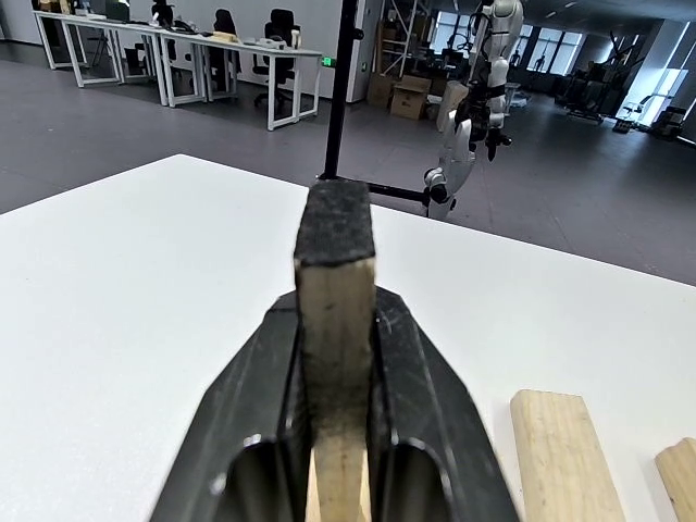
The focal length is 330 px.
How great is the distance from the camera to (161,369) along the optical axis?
0.642ft

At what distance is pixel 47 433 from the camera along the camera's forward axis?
6.22 inches

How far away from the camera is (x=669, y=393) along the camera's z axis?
0.23 m

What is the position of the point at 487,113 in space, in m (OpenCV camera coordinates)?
(0.560, -0.662, 1.325)

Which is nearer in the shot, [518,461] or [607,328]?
[518,461]

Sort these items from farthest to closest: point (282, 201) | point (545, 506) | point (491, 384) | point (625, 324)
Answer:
1. point (282, 201)
2. point (625, 324)
3. point (491, 384)
4. point (545, 506)

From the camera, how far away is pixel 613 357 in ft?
0.84

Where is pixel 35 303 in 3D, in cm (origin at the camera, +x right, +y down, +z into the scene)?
(-21.2, 1.7, 22.2)

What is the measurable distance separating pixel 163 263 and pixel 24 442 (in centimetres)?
15.1

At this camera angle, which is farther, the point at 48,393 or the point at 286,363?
the point at 48,393

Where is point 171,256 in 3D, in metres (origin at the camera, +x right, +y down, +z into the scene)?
(-0.152, -0.019, 0.285)

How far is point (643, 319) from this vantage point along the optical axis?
0.989 feet

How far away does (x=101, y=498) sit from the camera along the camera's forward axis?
5.52 inches

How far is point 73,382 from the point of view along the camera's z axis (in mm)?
181

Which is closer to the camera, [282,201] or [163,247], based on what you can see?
[163,247]

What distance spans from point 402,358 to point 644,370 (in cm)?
28.8

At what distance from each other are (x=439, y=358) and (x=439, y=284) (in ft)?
0.81

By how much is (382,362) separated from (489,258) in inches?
12.84

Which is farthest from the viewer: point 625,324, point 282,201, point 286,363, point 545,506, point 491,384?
point 282,201

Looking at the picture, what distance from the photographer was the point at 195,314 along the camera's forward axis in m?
0.23

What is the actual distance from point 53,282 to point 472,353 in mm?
310

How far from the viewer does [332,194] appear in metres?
0.07

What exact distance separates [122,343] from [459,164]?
152.8 cm
